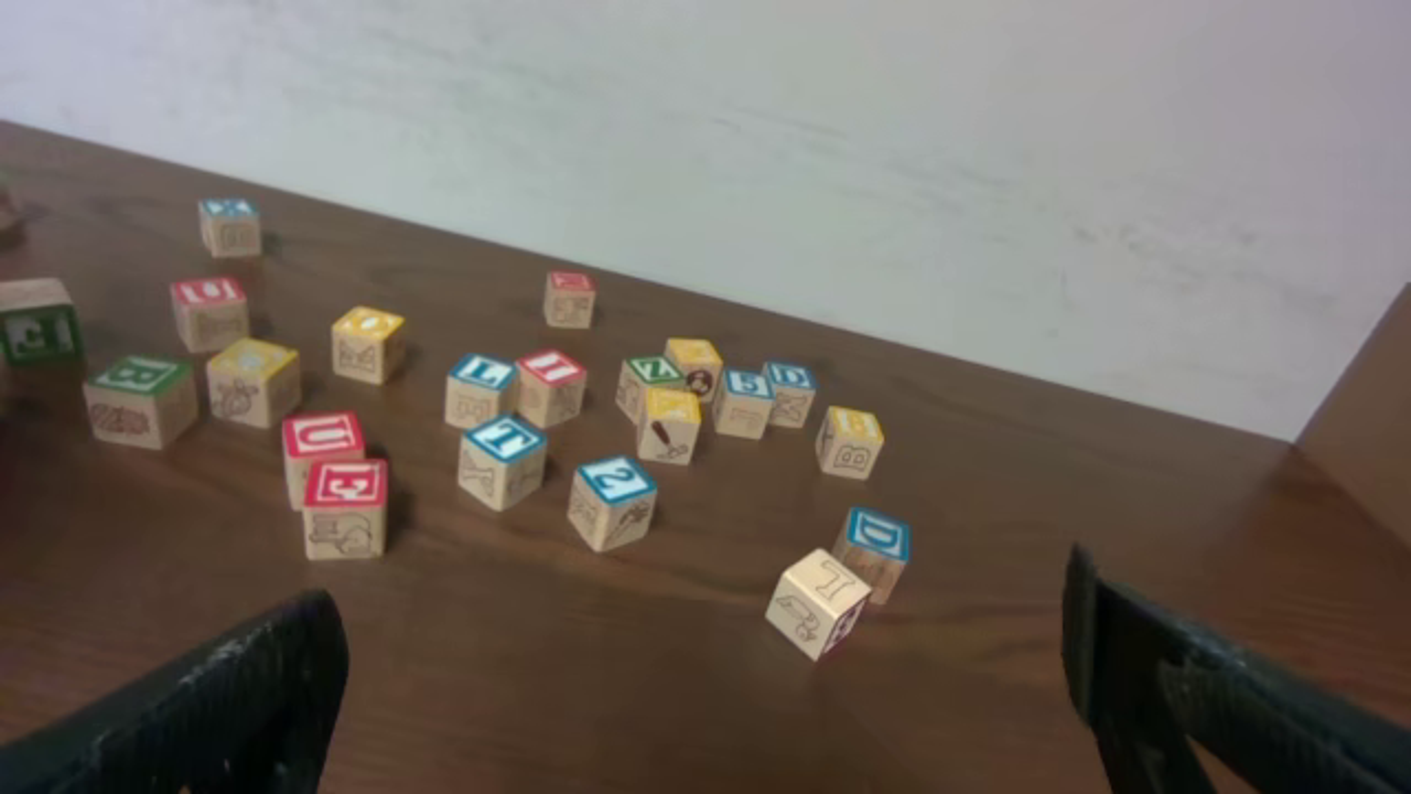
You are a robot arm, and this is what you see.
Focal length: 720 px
**Question:** width check, the cube seen at column 821, row 594 vs 0.6 inches: is it wider
Write 1 for yes and 0 for no.
**Answer:** 1

**Question:** Now find how far the cube seen at column 821, row 594 is from the block seen at column 144, row 409. Measure in inches.
**Answer:** 12.2 inches

